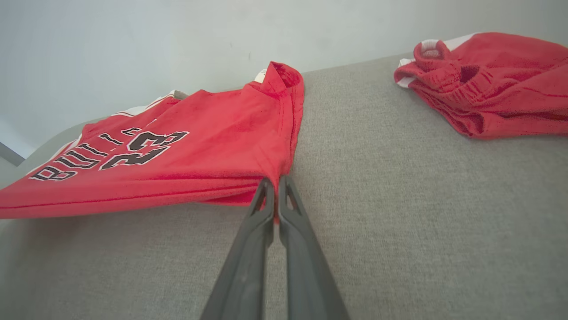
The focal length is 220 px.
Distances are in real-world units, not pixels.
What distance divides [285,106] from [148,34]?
482 mm

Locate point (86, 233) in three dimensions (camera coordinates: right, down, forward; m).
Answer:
(-0.212, 0.060, 0.225)

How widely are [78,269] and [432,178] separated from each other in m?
0.332

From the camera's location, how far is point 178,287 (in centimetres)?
16.9

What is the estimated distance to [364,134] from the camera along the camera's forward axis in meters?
0.223

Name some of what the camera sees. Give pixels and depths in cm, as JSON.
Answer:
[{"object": "bunched cloth", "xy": [488, 84], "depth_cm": 17.1}]

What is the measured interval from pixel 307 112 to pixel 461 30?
417 mm

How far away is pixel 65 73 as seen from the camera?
0.616 m

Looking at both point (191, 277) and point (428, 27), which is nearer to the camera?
point (191, 277)

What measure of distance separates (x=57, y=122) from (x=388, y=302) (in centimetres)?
114.2

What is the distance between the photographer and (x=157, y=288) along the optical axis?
172mm

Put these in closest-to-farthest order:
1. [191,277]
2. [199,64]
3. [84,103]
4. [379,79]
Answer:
1. [191,277]
2. [379,79]
3. [199,64]
4. [84,103]

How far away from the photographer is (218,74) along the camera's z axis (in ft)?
1.846

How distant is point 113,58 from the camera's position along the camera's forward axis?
568 millimetres

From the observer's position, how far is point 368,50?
1.554ft

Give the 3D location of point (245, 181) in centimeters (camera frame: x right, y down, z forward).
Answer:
(-2.9, 0.3, 16.1)

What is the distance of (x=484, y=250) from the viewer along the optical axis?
137mm

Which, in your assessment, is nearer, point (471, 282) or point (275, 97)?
point (471, 282)
